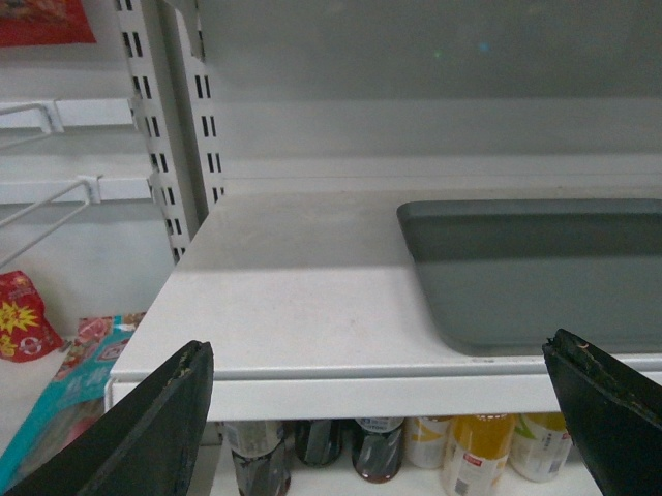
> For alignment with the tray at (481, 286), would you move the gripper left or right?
Right, as far as I can tell.
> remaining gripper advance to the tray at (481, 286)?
About 22.9 cm along the axis.
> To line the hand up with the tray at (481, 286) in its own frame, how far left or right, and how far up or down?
You'd move 12.1 cm to the right and 14.3 cm down.
